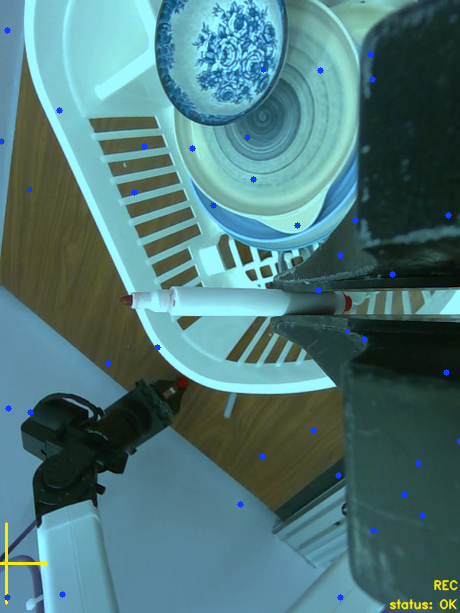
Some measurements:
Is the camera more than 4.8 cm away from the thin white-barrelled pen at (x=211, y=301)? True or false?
True
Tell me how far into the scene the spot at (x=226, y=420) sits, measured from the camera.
63.2 cm
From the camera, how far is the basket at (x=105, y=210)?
36.3 cm
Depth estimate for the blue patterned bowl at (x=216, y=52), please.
33.7 cm
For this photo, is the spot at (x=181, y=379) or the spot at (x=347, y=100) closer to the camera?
The spot at (x=347, y=100)
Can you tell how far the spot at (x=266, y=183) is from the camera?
36.9 cm
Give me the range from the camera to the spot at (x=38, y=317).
76.3 cm
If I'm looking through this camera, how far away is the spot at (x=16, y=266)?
71.8 cm
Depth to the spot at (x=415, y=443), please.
3.1 cm
